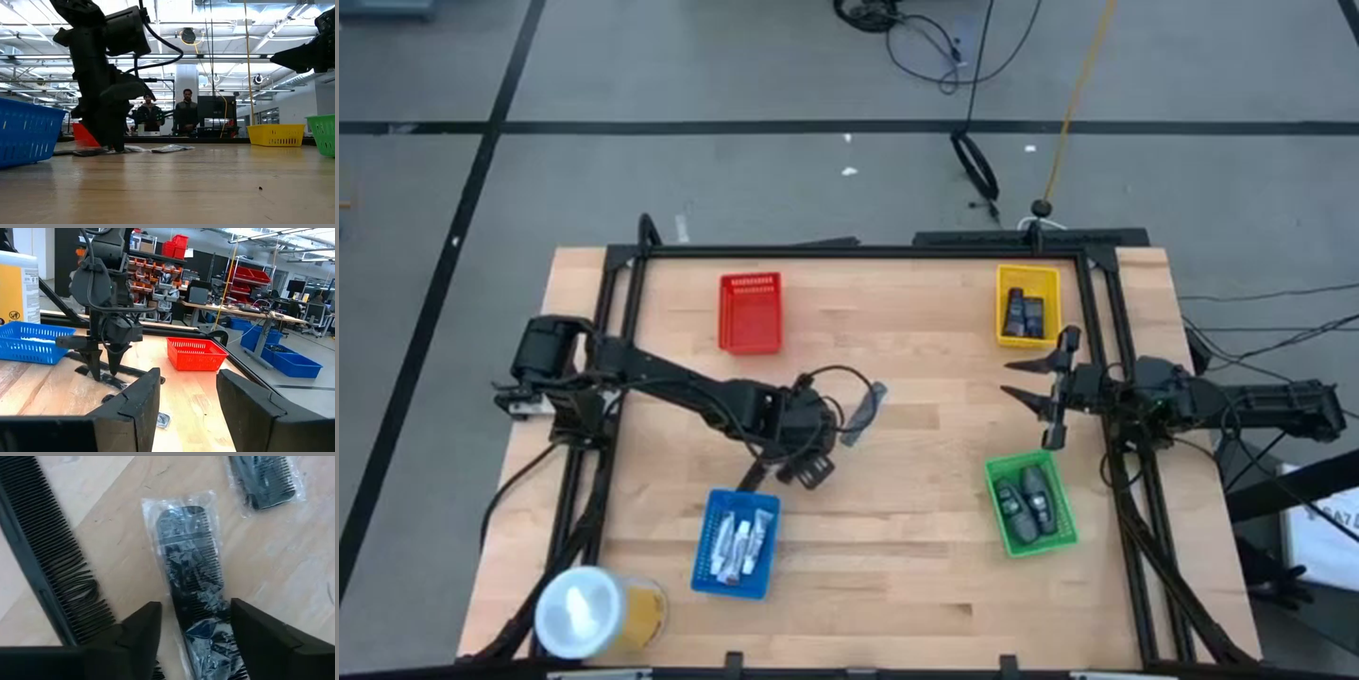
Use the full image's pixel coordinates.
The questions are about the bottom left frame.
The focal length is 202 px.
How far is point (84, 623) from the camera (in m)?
0.098
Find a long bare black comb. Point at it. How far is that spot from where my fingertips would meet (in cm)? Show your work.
Where the fingertips would meet: at (193, 605), depth ≈ 11.0 cm
Long bare black comb: at (43, 562), depth ≈ 9.3 cm
Forward = object depth - fingertip depth = 9.3 - 11.0 = -1.7 cm
Right of the fingertips ≈ -7.2 cm
Down from the fingertips ≈ -2.3 cm
Straight-line distance = √(forward² + right² + down²) = √((-1.7)² + (-7.2)² + (-2.3)²) = 7.7 cm
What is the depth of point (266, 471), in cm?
9.3
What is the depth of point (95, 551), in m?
0.095
